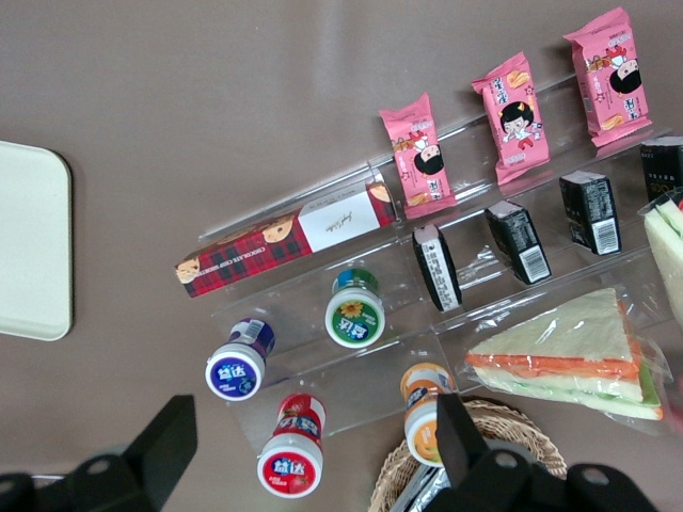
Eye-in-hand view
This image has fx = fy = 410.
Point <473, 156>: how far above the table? Its height is 0 millimeters.
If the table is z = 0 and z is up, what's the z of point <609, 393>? It's 248 millimeters up.
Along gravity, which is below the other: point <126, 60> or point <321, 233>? Point <126, 60> is lower.
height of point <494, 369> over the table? Its height is 179 millimeters.
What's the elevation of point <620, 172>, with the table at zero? It's 76 millimeters up.
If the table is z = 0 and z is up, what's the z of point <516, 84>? Its height is 69 millimeters.
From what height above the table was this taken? The camera is at 521 millimeters.
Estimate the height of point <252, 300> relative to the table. It's 37 millimeters up.
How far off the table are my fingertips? The tips are 385 millimeters up.
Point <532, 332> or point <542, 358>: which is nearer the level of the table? Point <532, 332> is lower.
